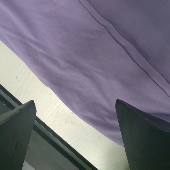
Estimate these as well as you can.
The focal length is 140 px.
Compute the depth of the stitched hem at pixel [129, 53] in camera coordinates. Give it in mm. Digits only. 155
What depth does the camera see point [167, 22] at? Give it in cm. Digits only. 13.3
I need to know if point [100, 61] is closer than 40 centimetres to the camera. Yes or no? Yes
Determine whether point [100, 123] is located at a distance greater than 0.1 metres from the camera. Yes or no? Yes
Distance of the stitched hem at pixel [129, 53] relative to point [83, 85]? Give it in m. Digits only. 0.074
